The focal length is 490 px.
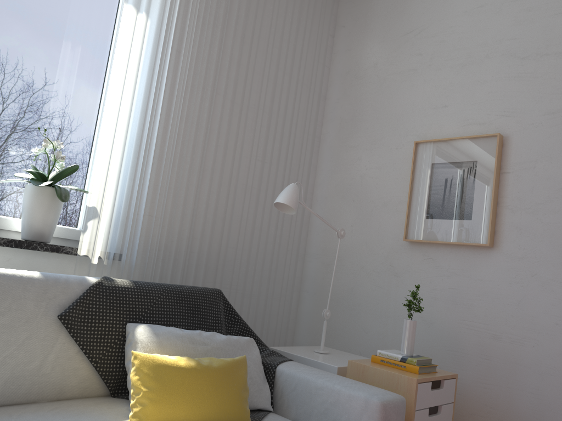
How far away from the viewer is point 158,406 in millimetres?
1369

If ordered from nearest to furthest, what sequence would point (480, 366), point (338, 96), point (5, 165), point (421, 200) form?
1. point (5, 165)
2. point (480, 366)
3. point (421, 200)
4. point (338, 96)

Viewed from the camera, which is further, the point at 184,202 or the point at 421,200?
the point at 421,200

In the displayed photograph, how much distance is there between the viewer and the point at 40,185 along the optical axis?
1.83 metres

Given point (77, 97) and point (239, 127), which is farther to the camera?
point (239, 127)

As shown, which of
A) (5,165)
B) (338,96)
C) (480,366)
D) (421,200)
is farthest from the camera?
(338,96)

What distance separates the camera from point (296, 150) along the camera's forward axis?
109 inches

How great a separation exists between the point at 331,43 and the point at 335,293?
158 centimetres

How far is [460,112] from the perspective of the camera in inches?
95.8

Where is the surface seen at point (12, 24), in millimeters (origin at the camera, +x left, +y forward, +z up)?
(1104, 2003, 802)

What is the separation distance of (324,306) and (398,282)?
1.63 ft

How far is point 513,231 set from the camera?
2.16 m

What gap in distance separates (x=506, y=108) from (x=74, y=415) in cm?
216

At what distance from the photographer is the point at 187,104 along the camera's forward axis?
2.22m

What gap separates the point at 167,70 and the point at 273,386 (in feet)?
4.67

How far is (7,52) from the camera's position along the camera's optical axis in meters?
1.99

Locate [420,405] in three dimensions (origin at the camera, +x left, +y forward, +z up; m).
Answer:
(-0.51, 1.76, -0.68)

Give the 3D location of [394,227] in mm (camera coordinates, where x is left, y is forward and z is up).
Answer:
(-603, 2575, -44)

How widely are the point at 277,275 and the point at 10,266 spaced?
1.35 m

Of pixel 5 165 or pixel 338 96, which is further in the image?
pixel 338 96

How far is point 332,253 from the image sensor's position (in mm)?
2827

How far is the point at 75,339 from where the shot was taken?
1.54 m

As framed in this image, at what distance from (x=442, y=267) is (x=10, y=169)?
6.49 ft
